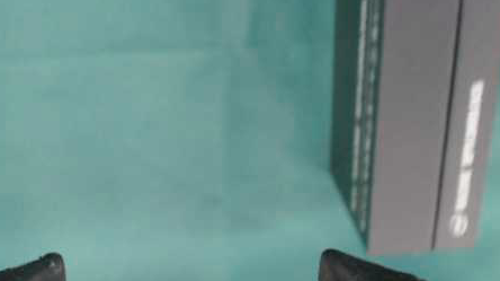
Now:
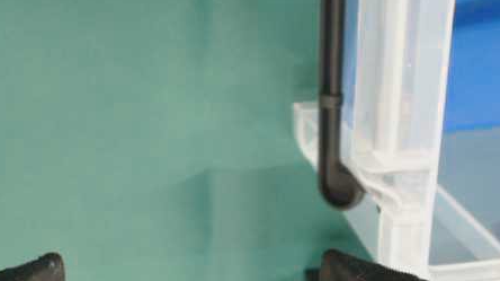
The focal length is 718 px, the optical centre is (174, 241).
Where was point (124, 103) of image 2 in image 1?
out of view
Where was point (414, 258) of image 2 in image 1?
out of view
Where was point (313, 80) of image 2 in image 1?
out of view
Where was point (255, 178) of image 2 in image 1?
out of view
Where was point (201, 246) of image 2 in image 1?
out of view
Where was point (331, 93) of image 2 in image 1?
out of view
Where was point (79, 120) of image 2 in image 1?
out of view
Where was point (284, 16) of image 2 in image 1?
out of view
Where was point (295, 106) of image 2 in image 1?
out of view
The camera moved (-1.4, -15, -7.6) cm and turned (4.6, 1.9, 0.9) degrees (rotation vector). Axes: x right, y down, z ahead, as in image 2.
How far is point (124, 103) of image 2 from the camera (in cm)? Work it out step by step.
Same point in image 1: out of view, so can't triangulate
Depth ≈ 38.2 cm
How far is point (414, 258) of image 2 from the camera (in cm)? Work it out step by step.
Same point in image 1: out of view, so can't triangulate
Depth ≈ 25.5 cm
